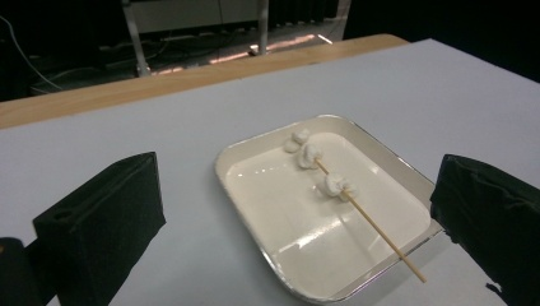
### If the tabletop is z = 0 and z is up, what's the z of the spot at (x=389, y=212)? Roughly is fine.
0 centimetres

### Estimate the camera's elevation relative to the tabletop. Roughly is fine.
18 centimetres

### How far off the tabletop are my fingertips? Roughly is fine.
10 centimetres

